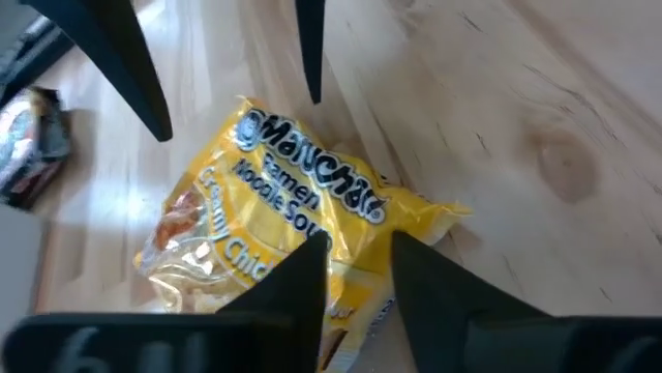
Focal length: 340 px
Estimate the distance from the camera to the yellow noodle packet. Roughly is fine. It's 14 cm away.
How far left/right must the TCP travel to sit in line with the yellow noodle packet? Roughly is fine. Approximately 4 cm to the left.
